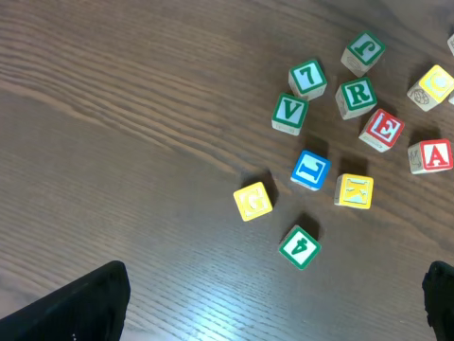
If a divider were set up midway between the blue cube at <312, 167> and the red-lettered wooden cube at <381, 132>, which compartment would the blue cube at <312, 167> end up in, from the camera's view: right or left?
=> left
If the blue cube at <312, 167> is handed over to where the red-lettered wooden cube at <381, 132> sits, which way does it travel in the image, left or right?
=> right
